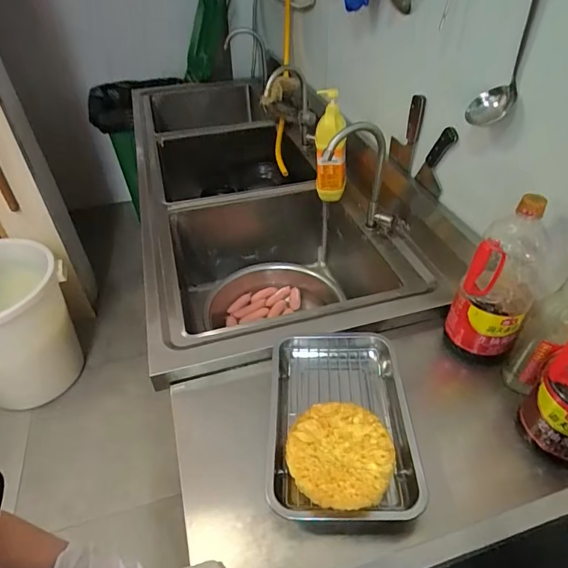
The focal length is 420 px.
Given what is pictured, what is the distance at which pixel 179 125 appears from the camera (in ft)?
7.038

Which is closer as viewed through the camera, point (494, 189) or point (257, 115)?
point (494, 189)

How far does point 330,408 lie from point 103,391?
4.182 ft

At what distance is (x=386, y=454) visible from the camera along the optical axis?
0.544 m

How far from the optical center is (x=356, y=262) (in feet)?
4.659

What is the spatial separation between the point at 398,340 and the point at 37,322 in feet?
3.914

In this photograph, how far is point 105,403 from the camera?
1541 millimetres

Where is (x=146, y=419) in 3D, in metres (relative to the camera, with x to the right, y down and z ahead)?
(-0.487, 0.479, 1.490)

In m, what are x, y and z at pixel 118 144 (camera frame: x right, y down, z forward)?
(-0.814, -0.685, 2.070)

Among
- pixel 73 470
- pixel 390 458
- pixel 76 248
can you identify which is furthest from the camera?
pixel 76 248

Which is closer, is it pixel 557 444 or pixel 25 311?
pixel 557 444

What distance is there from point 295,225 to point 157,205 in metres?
0.408

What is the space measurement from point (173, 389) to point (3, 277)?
129.0 centimetres

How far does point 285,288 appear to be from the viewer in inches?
48.53

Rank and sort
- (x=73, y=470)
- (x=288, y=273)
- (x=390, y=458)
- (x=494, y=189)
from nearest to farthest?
(x=390, y=458) < (x=494, y=189) < (x=288, y=273) < (x=73, y=470)

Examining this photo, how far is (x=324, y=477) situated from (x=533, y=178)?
27.27 inches

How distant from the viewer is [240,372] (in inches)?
29.85

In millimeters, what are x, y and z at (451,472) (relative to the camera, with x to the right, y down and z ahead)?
(298, 335, 748)

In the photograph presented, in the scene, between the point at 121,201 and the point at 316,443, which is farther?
the point at 121,201

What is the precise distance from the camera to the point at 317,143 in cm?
114.3

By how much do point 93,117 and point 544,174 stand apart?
2.024 m

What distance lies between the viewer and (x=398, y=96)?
113.7cm

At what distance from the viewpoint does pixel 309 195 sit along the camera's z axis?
124.8 centimetres
